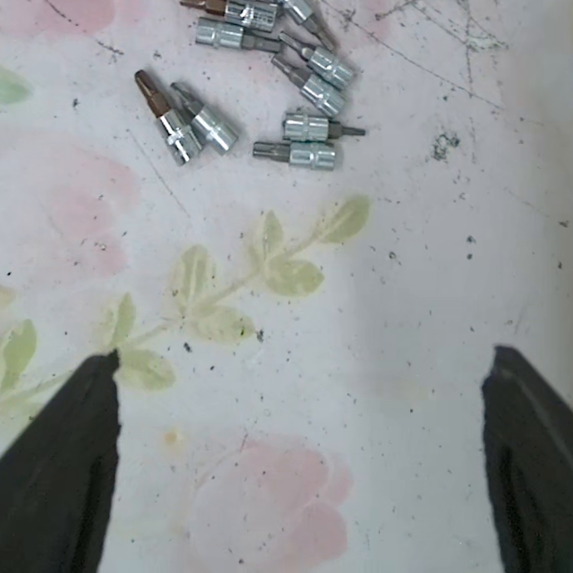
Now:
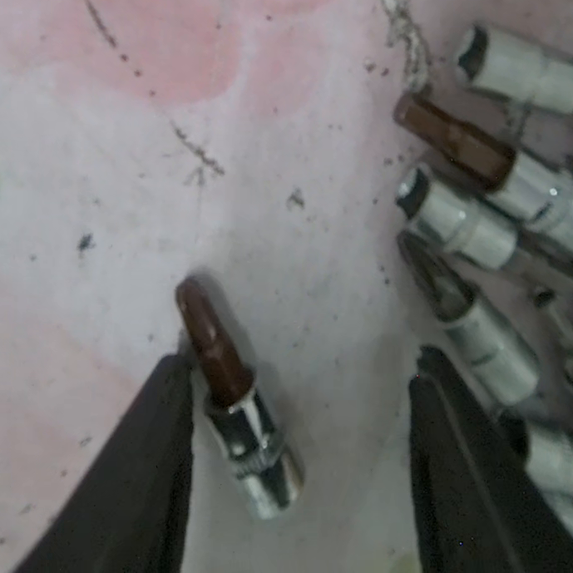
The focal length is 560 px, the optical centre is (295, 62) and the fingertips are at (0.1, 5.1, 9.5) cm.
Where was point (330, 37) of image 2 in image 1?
out of view
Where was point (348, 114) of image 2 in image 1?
[165, 12]
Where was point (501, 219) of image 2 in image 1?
[232, 26]
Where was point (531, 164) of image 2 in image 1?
out of view
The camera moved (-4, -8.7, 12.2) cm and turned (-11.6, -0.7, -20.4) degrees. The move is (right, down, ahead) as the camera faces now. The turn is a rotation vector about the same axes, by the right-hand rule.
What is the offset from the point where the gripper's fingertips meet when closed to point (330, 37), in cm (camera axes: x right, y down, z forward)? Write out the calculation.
In image 1: out of view, so can't triangulate
Estimated depth ≈ 9.0 cm
Right of the camera = (x − centre x) × depth / focal length = (330 − 295) × 9.0 / 560 = 0.6 cm
Down from the camera = (y − centre y) × depth / focal length = (37 − 62) × 9.0 / 560 = -0.4 cm
Offset = (right, down, depth) − fingertips = (0.6, -0.4, 9.0) − (0.1, 5.1, 9.5) = (0.5, -5.5, -0.5) cm
Between the fingers? no
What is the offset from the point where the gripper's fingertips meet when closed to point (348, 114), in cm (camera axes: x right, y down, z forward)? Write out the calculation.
In image 1: (165, 12)
Lens distortion: small
Without the rotation = (165, 12) rotated by (11.6, 0.7, 20.4) degrees = (213, -147)
Shift in y = -147 − 114 = -261 px
Pixels from centre = -147 − 62 = -209 px
Depth = (focal length × move down − pixels from centre × move ahead) / shift = (560 × (-8.7) − (-209) × 12.2) / (-261) = (-4872 − (-2549.8)) / (-261) = -2322.2 / (-261) = 8.9 cm
Right of the camera = (x − centre x) × depth / focal length = (348 − 295) × 8.9 / 560 = 0.8 cm
Down from the camera = (y − centre y) × depth / focal length = (114 − 62) × 8.9 / 560 = 0.8 cm
Offset = (right, down, depth) − fingertips = (0.8, 0.8, 8.9) − (0.1, 5.1, 9.5) = (0.7, -4.3, -0.6) cm
Between the fingers? no
